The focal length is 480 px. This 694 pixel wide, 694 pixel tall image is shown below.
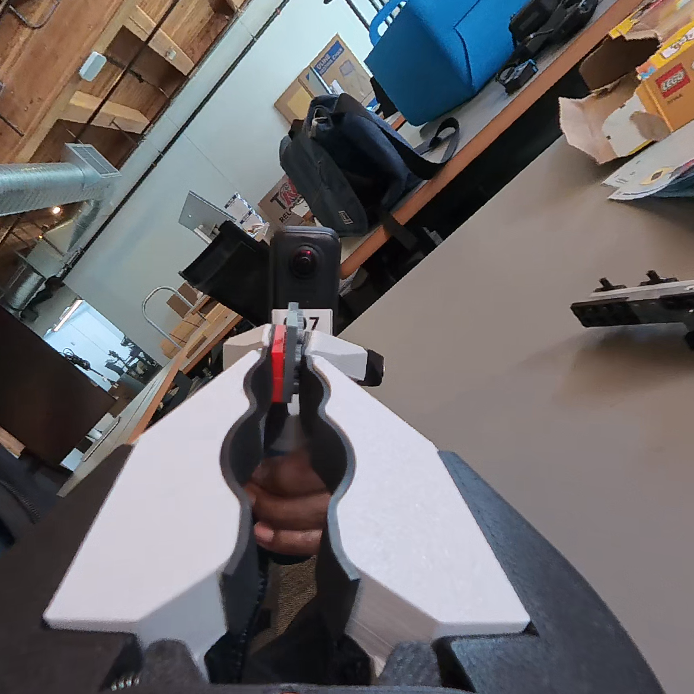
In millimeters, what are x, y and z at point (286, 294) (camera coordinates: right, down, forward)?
(-42, -32, 310)

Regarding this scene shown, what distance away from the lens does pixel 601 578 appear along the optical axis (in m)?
0.181

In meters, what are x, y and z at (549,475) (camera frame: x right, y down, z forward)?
(0.093, 0.062, 0.232)

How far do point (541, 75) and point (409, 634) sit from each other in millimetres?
1095

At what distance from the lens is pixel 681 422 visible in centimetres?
21.1

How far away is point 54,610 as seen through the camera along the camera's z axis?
0.057 meters

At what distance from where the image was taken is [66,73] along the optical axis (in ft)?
13.184

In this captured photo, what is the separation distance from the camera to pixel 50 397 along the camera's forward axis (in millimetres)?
2021

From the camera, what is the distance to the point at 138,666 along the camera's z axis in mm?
55

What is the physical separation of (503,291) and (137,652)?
379 mm

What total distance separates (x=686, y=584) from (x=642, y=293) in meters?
0.136

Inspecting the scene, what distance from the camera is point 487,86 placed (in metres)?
1.281

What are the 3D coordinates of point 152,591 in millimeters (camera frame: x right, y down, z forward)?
(-28, 35, 61)

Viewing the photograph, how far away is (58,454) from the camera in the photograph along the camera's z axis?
1994 mm

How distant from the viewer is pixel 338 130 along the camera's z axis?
95.5 cm
